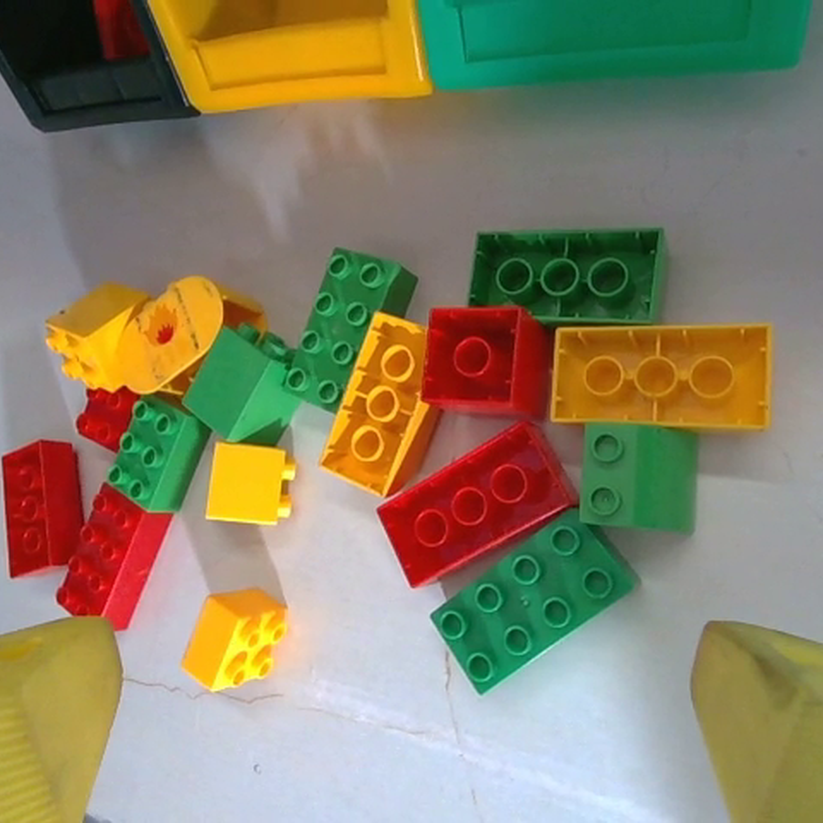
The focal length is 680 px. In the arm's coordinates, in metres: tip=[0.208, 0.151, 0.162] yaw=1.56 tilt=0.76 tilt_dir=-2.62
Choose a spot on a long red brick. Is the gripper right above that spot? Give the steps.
Long red brick: at (475, 499)
Spot straight below the gripper: (589, 583)
Offset right in the picture ≈ -0.037 m
Offset up in the picture ≈ 0.027 m
Picture right, in the arm's axes = (cos(yaw), sin(yaw)) = (cos(1.56), sin(1.56)) = (0.011, 1.000)
Picture up, in the arm's axes = (-sin(yaw), cos(yaw)) = (-1.000, 0.011)
Move = offset right × picture right + offset up × picture up = -0.037 × (0.011, 1.000) + 0.027 × (-1.000, 0.011) = (-0.027, -0.037) m
New position = tip + move = (0.208, 0.151) + (-0.027, -0.037) = (0.181, 0.114) m
Length of the move = √((-0.027)² + (-0.037)²) = 0.046 m
Lined up (within 0.02 m)? 0.046 ≥ 0.02, so no
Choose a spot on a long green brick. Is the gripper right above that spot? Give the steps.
Long green brick: at (534, 597)
Spot straight below the gripper: (589, 583)
Offset right in the picture ≈ -0.018 m
Offset up in the picture ≈ -0.005 m
Picture right, in the arm's axes = (cos(yaw), sin(yaw)) = (cos(1.56), sin(1.56)) = (0.011, 1.000)
Picture up, in the arm's axes = (-sin(yaw), cos(yaw)) = (-1.000, 0.011)
Move = offset right × picture right + offset up × picture up = -0.018 × (0.011, 1.000) + (-0.005) × (-1.000, 0.011) = (0.005, -0.018) m
New position = tip + move = (0.208, 0.151) + (0.005, -0.018) = (0.213, 0.133) m
Length of the move = √(0.005² + (-0.018)²) = 0.019 m
Lined up (within 0.02 m)? 0.019 < 0.02, so yes
